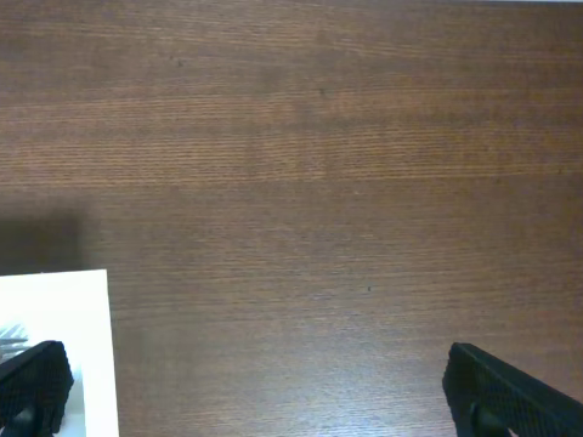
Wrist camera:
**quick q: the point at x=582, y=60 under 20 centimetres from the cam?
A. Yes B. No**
B

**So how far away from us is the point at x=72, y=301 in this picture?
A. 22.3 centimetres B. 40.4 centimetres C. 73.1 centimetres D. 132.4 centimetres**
A

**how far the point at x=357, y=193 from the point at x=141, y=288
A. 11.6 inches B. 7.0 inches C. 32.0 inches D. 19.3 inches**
B

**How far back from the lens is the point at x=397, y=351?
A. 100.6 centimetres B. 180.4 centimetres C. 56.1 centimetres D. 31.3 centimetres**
D

